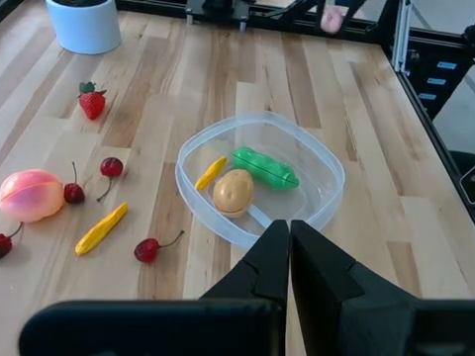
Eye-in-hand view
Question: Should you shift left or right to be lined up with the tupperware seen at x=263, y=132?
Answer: Left

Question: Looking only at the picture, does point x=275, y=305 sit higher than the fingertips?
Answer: No

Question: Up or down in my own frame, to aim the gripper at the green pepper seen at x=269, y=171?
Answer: Down

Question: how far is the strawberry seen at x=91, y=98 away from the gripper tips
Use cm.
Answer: 41.4 cm

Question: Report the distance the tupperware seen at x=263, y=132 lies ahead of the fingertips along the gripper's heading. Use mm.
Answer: 370 mm

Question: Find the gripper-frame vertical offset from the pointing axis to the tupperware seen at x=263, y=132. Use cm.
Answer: 3.7 cm down

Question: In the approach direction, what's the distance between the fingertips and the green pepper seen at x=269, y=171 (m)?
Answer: 0.271 m

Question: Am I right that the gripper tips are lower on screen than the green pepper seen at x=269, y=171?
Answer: Yes

